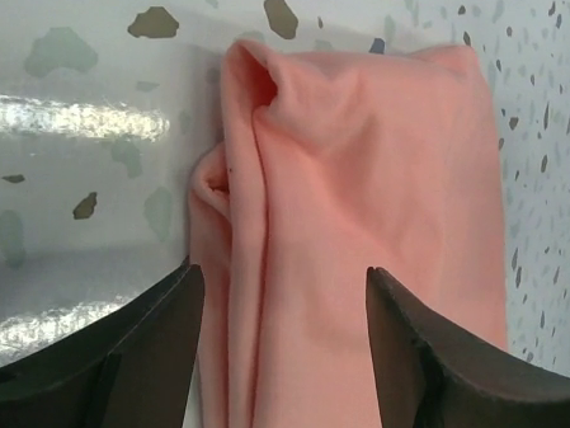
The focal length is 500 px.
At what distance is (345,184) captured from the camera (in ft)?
0.678

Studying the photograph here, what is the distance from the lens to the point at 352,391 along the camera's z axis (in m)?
0.232

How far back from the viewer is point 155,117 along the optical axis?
0.178 m

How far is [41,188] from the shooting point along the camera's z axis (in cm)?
15.5

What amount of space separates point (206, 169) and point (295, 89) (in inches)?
1.81

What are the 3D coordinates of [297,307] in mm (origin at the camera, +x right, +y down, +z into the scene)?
(5, 37, 196)

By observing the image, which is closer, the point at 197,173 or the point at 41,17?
the point at 41,17

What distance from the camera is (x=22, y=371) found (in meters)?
0.075

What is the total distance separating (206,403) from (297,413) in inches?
1.48

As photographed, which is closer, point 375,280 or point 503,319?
point 375,280

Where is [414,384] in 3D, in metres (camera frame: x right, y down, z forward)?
(0.022, 0.029, 0.084)

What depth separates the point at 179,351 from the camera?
12.0 centimetres

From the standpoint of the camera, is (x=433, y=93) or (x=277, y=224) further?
(x=433, y=93)

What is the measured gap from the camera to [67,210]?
16.2 cm

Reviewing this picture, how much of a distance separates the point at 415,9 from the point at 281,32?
4.36 inches

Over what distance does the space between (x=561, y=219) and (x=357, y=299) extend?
0.408 m

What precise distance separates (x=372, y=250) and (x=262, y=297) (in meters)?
0.060

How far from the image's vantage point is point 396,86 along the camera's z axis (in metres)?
0.196

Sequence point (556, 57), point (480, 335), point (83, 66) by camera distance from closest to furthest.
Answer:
1. point (83, 66)
2. point (480, 335)
3. point (556, 57)

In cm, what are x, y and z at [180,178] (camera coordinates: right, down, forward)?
(-3.9, -1.4, 18.9)

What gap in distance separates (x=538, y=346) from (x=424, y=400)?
0.519 meters

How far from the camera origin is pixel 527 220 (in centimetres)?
44.8

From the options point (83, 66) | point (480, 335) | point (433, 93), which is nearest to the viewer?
point (83, 66)
